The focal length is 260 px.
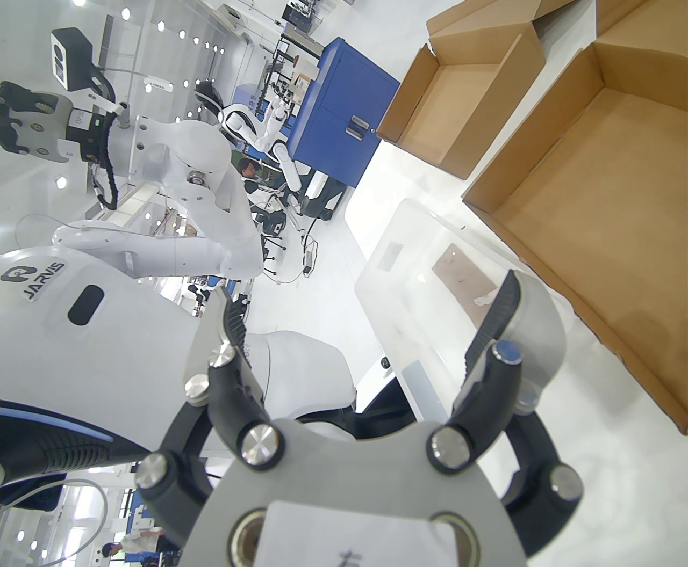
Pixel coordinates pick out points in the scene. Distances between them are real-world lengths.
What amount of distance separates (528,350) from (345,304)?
219.1cm

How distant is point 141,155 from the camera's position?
0.903 ft

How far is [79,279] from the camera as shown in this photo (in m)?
0.30

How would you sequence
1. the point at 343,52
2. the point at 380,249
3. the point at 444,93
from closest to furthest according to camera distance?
the point at 380,249 → the point at 444,93 → the point at 343,52

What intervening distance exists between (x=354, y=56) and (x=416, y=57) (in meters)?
0.98

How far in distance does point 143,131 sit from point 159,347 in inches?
11.12

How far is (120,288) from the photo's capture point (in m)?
0.35

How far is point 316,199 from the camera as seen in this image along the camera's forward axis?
10.069 ft

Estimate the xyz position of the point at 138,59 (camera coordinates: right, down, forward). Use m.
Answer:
(-3.667, -3.582, 3.874)

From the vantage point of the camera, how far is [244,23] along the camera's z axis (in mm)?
4929

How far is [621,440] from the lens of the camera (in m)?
0.21

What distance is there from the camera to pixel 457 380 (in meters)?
0.36

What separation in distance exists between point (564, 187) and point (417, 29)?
2.98 metres

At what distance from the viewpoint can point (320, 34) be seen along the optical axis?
13.722 feet

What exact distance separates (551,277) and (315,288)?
2634mm

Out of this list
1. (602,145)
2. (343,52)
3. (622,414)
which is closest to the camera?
(622,414)

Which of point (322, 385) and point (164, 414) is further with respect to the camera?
point (322, 385)

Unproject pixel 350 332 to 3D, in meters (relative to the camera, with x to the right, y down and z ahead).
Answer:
(-0.021, 0.495, 2.086)

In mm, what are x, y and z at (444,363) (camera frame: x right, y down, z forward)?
(137, 139, 387)

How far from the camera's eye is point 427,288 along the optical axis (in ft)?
1.49

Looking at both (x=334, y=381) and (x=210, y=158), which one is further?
(x=334, y=381)

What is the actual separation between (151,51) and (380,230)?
6.26 m

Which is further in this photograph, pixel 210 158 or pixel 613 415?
pixel 210 158
